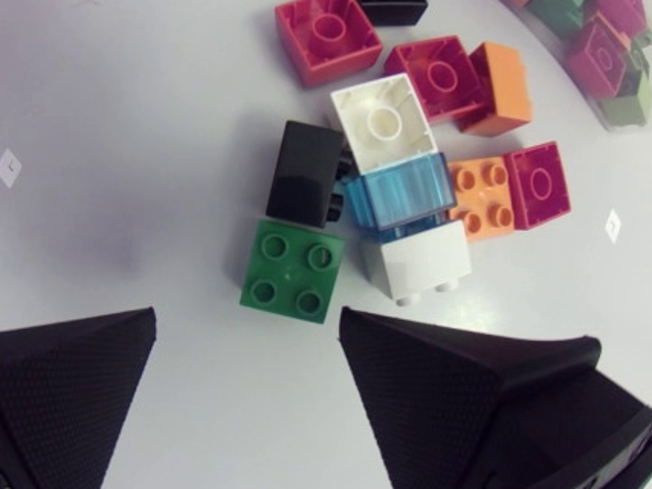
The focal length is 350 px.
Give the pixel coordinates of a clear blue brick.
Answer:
(397,196)

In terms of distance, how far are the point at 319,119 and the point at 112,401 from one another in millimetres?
125

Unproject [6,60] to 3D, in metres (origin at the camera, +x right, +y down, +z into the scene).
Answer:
(-0.177, -0.108, 0.114)

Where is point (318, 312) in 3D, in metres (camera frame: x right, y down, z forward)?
(-0.002, 0.024, 0.121)

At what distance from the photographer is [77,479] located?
48mm

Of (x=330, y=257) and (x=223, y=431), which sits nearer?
(x=330, y=257)

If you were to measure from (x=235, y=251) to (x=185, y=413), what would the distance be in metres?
0.08

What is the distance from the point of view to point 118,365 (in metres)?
0.07

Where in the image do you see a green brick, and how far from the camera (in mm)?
(293, 269), 121 mm

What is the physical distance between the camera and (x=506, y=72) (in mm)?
113

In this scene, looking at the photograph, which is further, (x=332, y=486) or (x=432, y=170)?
(x=332, y=486)

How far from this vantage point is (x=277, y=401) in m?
0.14

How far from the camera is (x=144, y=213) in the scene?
13.2 centimetres

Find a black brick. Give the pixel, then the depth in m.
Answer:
(309, 174), 0.107 m

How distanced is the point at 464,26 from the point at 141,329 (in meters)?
0.19

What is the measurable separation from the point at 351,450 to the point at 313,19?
194 mm

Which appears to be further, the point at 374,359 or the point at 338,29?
the point at 338,29

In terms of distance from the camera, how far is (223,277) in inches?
5.41

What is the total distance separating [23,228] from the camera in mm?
124

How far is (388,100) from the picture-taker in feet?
0.39

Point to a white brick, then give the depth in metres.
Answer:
(419, 260), 0.113 metres
